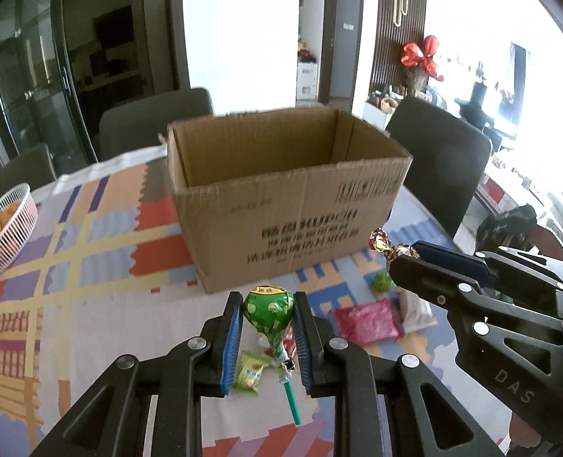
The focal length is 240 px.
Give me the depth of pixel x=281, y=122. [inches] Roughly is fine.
11 inches
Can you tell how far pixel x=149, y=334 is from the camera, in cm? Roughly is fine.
22 centimeters
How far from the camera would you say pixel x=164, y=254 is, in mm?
297 millimeters
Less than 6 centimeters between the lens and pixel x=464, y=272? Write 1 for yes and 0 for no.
0
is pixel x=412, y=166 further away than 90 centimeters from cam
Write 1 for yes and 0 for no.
0
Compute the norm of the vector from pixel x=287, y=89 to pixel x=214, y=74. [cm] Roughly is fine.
43 centimeters
